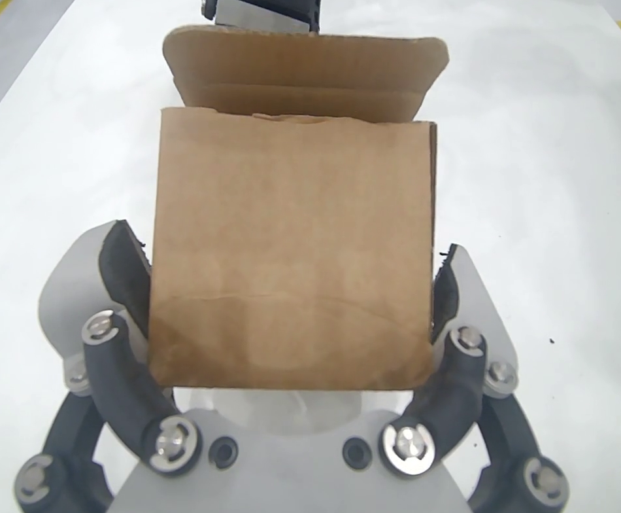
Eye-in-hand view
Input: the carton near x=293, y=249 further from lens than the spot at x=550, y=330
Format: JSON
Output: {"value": false}
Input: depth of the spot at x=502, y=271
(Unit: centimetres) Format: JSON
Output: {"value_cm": 18.4}
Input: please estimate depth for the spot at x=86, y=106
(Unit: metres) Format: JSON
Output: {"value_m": 0.232}
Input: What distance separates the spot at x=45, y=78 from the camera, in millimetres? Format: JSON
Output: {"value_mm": 246}
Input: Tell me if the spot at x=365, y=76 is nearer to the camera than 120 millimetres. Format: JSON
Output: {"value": true}
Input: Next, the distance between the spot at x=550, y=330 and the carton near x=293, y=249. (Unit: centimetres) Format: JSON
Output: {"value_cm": 16.0}
